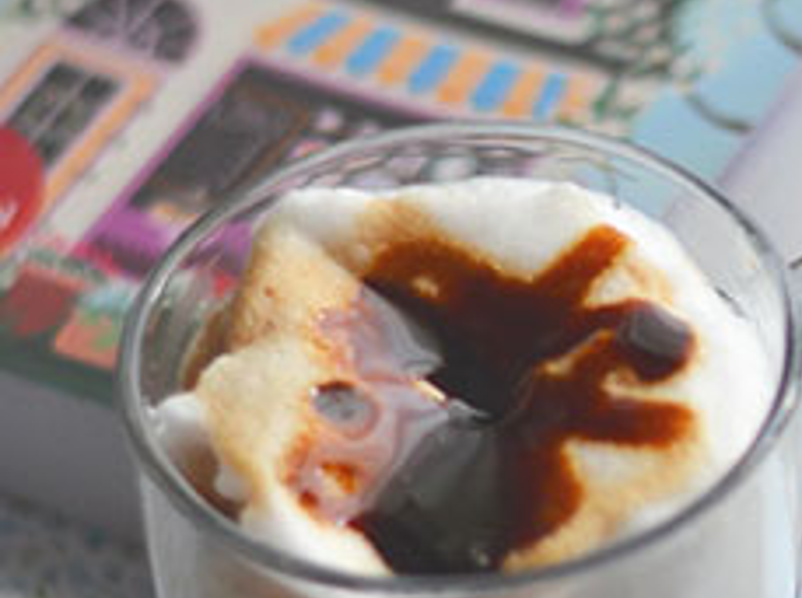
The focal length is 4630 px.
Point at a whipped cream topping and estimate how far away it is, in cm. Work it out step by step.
Location: (464, 379)
Edge pixels: (155, 414), (765, 358)
Apparent size = √((765 - 155)² + (414 - 358)²) = 613 px
True size ≈ 7.8 cm
Distance from the camera = focal length · true size / apparent size = 4630 · 7.8 / 613 = 58.9 cm
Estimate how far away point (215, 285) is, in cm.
60.6
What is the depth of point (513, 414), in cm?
58.9
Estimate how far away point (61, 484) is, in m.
0.695
